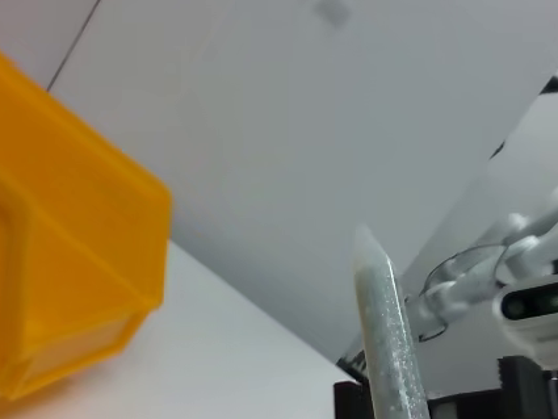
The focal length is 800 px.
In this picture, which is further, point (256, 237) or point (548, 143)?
point (548, 143)

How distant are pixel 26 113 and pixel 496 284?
1512 mm

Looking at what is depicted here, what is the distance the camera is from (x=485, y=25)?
0.750 metres

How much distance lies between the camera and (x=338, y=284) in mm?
817

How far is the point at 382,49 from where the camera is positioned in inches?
30.12

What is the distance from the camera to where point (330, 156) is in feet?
2.596

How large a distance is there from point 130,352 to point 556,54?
1.560 feet

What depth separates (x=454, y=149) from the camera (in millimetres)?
777

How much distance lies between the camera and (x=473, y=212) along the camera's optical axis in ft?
7.883

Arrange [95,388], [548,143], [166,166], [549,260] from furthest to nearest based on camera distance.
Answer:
[548,143] > [549,260] > [166,166] > [95,388]

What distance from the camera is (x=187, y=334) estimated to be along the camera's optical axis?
0.613 m

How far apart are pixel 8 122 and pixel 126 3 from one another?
32.4 centimetres

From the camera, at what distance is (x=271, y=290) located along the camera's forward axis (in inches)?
32.50

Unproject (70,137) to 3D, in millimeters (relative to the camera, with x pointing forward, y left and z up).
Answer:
(482, 127, 44)

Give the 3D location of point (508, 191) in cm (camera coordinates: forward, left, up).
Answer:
(237.7, -66.8, 5.3)

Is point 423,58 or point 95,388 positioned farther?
point 423,58

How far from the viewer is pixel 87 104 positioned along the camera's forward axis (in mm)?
808

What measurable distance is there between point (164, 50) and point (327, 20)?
162 mm

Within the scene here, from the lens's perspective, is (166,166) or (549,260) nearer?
(166,166)

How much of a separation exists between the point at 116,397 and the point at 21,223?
174mm

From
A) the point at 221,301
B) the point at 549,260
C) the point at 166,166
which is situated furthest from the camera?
the point at 549,260

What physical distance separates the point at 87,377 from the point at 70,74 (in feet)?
1.352

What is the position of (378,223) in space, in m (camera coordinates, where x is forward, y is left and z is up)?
(0.800, -0.099, -0.014)
